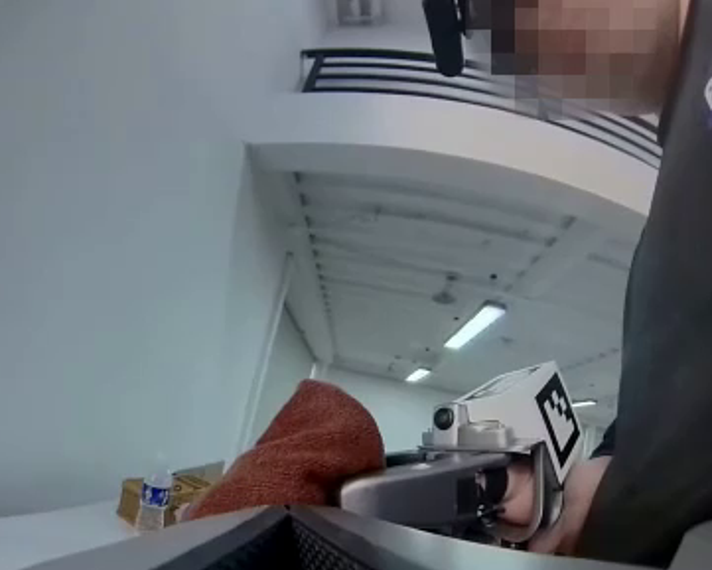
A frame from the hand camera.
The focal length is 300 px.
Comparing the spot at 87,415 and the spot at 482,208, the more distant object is the spot at 482,208.
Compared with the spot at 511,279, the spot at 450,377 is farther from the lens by 2.26 m.
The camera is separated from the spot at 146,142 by 0.79 m.
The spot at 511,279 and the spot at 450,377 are 2.75 m apart.
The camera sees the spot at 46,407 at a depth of 0.44 m.
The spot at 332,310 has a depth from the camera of 3.75 m.
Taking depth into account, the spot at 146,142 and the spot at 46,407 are 0.84 m apart.
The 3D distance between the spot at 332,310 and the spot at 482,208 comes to 2.25 m.
